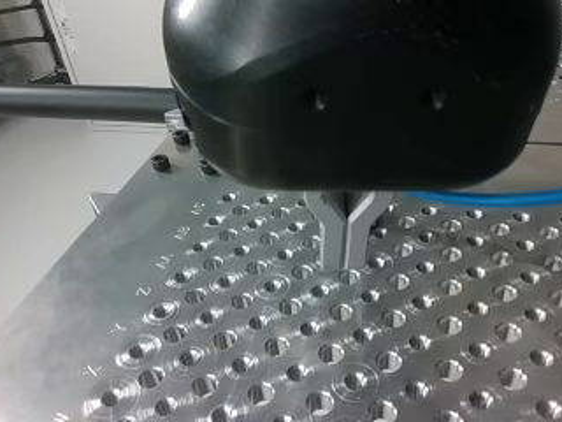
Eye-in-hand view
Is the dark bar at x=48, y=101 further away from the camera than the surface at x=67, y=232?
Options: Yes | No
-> No
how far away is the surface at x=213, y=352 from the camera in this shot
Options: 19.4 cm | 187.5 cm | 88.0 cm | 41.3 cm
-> 19.4 cm
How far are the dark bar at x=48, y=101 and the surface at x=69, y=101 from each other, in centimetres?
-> 2.1 cm
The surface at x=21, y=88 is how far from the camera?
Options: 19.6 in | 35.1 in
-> 19.6 in
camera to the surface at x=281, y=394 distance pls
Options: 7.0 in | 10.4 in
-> 7.0 in
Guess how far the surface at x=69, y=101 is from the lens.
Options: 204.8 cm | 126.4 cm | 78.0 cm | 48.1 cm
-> 48.1 cm
